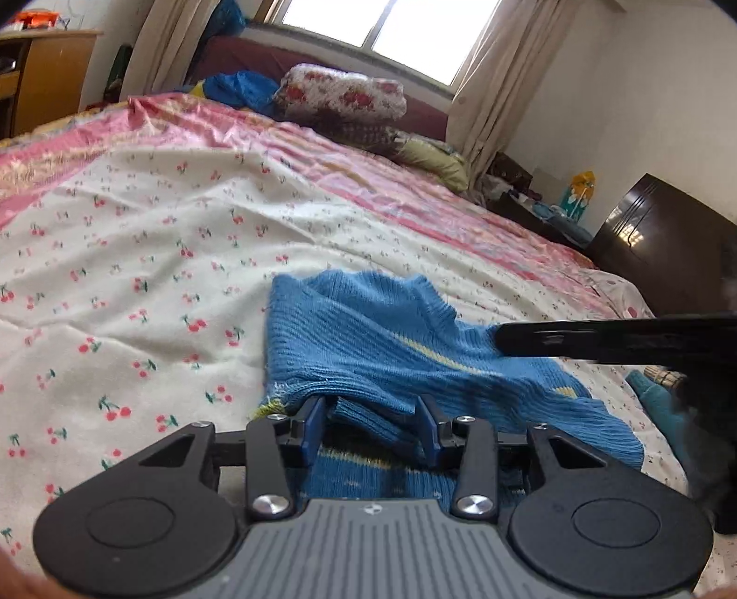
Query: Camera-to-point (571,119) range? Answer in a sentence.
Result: It's 1.82 meters away.
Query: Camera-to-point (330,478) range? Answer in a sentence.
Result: It's 0.14 meters away.
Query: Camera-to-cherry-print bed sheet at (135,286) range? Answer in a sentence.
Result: It's 0.20 meters away.
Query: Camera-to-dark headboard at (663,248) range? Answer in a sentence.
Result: It's 1.10 meters away.
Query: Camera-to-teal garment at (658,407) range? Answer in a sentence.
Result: It's 0.40 meters away.
